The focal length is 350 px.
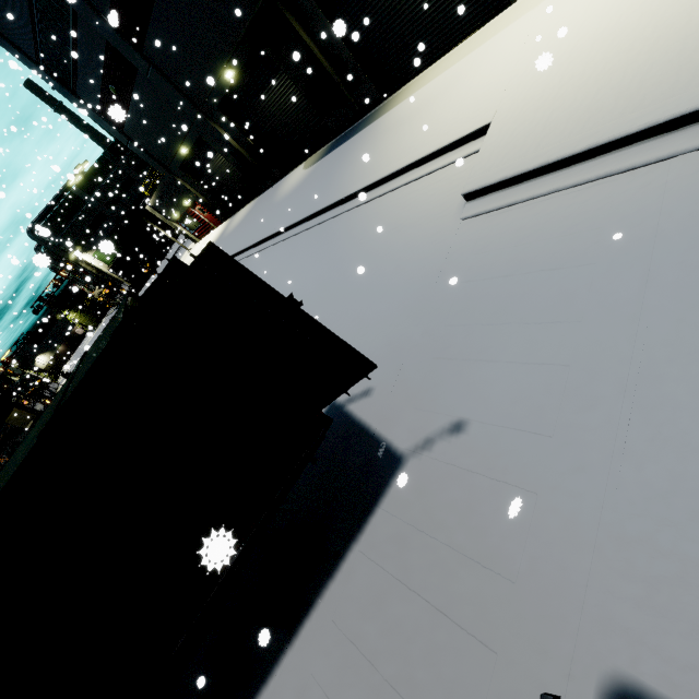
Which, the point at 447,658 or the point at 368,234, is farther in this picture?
the point at 368,234

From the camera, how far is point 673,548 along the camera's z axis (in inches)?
103

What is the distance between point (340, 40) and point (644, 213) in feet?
42.0

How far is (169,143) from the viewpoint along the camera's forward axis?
70.7ft

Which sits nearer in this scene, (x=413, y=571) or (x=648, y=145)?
(x=413, y=571)

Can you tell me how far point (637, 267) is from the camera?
12.7ft

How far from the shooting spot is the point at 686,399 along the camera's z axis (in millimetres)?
3008

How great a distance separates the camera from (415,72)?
12422mm

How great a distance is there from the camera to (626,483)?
2996 millimetres

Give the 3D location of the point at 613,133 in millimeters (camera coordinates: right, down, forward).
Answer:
(3526, -2883, 4672)

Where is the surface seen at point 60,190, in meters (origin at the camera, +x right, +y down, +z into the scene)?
(-44.76, -24.62, 54.16)

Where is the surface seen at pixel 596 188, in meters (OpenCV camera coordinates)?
(3.38, -2.20, 4.77)

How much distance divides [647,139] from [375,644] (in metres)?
6.93

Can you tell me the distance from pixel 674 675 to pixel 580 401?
81.3 inches

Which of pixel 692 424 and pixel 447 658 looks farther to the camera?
pixel 447 658

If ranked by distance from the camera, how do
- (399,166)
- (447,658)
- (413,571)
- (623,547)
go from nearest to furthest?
(623,547)
(447,658)
(413,571)
(399,166)

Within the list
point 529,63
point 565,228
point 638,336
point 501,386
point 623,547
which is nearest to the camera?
point 623,547

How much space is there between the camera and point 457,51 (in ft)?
34.7

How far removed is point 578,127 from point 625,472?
5.03 meters

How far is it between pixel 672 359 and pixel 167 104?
78.1ft

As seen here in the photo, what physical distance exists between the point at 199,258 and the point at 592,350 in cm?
393

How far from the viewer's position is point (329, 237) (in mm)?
10820

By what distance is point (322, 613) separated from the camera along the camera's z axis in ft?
14.4
